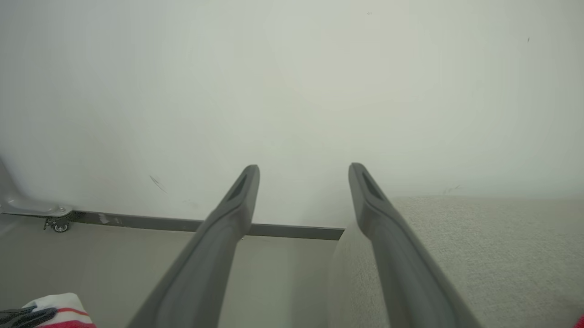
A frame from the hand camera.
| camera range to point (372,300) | 27 centimetres |
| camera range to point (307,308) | 58 centimetres |
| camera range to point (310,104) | 55 centimetres |
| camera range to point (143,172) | 67 centimetres |
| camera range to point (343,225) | 75 centimetres |
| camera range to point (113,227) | 77 centimetres |
